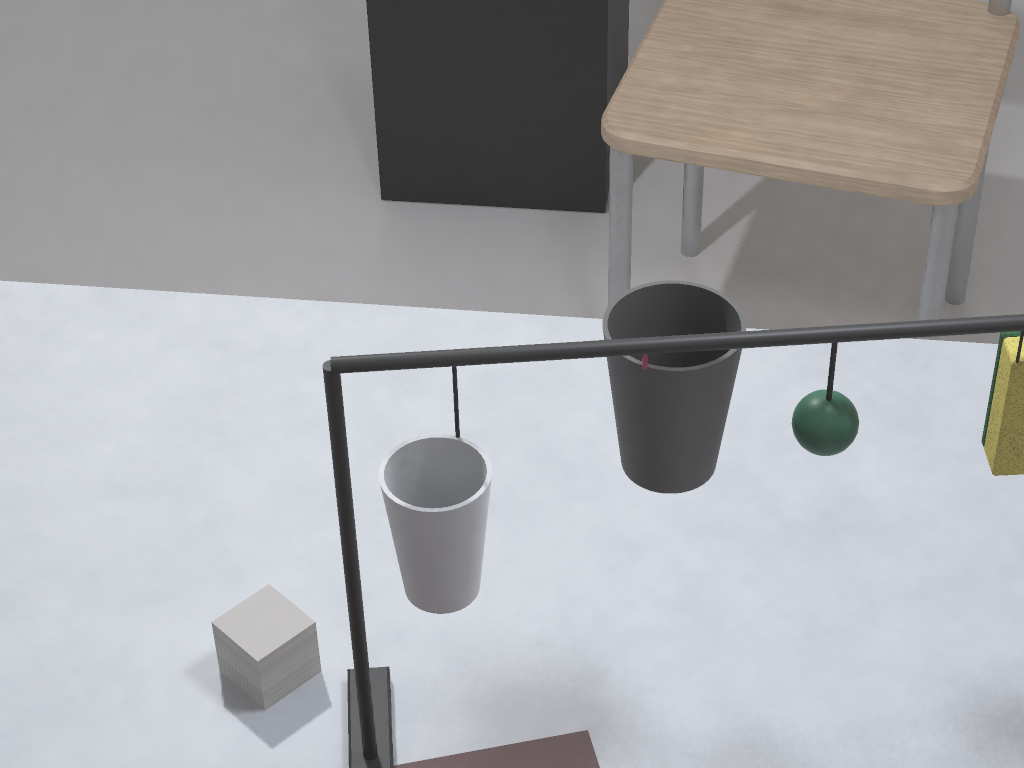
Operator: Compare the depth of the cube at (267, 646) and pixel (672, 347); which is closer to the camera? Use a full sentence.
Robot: Measured from the camera, the closer of the cube at (267, 646) and pixel (672, 347) is pixel (672, 347).
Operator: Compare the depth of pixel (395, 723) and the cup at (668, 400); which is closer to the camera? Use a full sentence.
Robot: Measured from the camera, the closer of pixel (395, 723) and the cup at (668, 400) is the cup at (668, 400).
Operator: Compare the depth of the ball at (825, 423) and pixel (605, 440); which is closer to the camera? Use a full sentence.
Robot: Measured from the camera, the closer of the ball at (825, 423) and pixel (605, 440) is the ball at (825, 423).
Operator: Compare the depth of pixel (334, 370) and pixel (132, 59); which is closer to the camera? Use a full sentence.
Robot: Measured from the camera, the closer of pixel (334, 370) and pixel (132, 59) is pixel (334, 370).
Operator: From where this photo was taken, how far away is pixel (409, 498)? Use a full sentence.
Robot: From the look of it, pixel (409, 498) is 1.23 metres from the camera.
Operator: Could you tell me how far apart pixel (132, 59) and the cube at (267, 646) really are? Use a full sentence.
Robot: The vector from pixel (132, 59) to the cube at (267, 646) has a length of 2.15 metres.
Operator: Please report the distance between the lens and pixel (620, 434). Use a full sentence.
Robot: The camera depth at pixel (620, 434) is 1.26 metres.
